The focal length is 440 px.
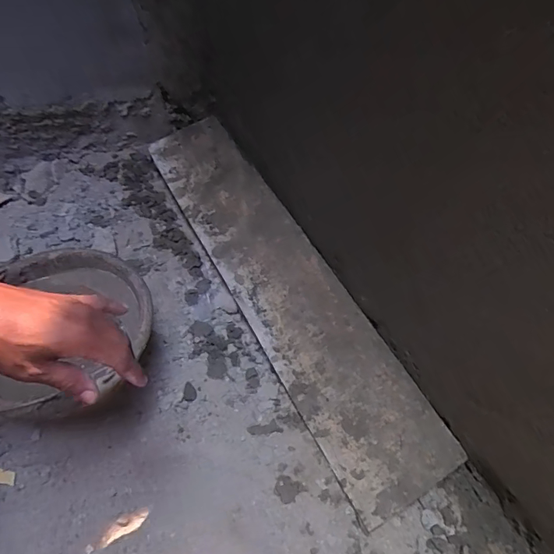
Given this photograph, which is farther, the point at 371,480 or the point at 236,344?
the point at 236,344

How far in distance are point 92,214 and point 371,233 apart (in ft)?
1.884

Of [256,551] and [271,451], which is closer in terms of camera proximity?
[256,551]

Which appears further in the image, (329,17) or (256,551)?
(329,17)

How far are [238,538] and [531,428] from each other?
395 mm

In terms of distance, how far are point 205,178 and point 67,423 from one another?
53.0cm

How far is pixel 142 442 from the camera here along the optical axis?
653mm

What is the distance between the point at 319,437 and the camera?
66.1 cm

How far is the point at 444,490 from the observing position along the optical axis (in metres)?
0.634

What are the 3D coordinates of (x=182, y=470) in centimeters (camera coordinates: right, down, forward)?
(-13.6, 27.8, 63.4)

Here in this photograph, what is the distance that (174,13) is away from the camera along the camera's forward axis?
82.1 centimetres

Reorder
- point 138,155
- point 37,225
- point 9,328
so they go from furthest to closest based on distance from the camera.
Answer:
point 138,155 > point 37,225 > point 9,328

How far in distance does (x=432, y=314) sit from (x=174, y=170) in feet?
2.034

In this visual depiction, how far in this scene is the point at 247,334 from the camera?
794 millimetres

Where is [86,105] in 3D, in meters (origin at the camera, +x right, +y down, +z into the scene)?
(-0.394, -0.354, 0.908)

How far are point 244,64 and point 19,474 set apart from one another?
85.8 cm

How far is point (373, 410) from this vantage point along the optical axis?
66.7 centimetres

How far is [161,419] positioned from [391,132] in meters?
0.533

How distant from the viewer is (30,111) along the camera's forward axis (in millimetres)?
874

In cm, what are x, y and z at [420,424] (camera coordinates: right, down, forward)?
(21.2, 21.8, 65.0)

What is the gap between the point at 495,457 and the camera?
567mm

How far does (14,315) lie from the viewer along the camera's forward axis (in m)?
0.324

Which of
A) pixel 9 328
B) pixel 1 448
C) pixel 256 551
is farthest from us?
pixel 1 448
